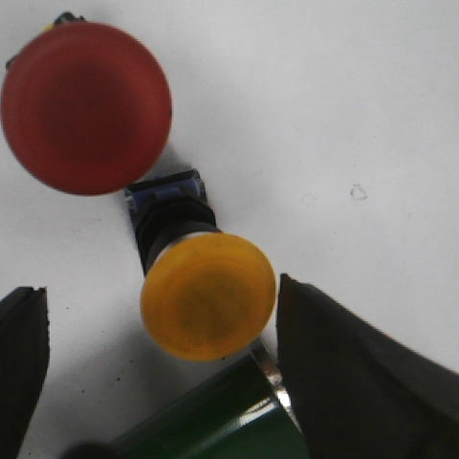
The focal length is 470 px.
Suppose the yellow button @ <209, 291> leans over sideways onto the red button @ <86, 105>. Which side of the yellow button @ <209, 291> should be propped, left or right, camera's view? -> left
If you index the photo as a matrix with rows counted from the top, does the red button @ <86, 105> sit in an earlier row than the yellow button @ <209, 291>? -> yes
Exchanging the yellow button @ <209, 291> with the red button @ <86, 105>, does the yellow button @ <209, 291> travel toward the image's left or right side? -> left
